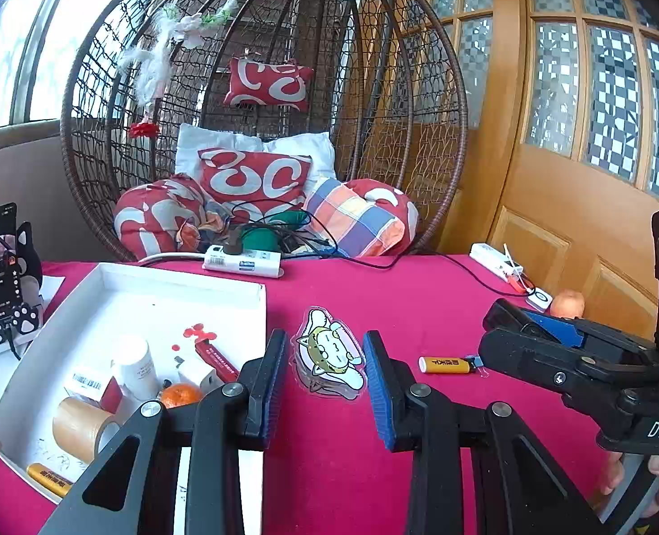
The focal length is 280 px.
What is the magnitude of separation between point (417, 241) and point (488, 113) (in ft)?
1.515

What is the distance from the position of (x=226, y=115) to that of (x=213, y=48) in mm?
281

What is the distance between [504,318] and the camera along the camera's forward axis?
116 millimetres

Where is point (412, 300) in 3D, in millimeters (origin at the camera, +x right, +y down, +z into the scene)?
(141, 55, 452)

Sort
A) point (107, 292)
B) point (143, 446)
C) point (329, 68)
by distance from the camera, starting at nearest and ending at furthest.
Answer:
1. point (143, 446)
2. point (107, 292)
3. point (329, 68)

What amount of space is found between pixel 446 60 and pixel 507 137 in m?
0.274

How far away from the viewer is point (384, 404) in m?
0.076

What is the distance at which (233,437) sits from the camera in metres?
0.062

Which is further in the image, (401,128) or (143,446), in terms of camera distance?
(401,128)

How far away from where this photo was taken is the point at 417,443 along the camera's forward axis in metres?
0.063

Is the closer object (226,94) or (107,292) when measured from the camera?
(107,292)

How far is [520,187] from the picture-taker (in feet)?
1.962

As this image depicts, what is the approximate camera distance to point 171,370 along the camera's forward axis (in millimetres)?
235

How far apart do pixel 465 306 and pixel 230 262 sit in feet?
1.360

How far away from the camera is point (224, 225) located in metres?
0.666

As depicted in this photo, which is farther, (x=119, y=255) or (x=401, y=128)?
(x=401, y=128)

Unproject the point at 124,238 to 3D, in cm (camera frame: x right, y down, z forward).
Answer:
(-36.7, -5.4, 39.5)

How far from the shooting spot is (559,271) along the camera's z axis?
0.505 meters

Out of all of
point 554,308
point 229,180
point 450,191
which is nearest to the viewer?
point 554,308

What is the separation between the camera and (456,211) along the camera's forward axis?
780mm

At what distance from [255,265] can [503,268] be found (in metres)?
0.575

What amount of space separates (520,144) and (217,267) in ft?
2.627

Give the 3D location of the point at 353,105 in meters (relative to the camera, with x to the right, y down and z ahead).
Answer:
(0.093, -0.613, 0.917)
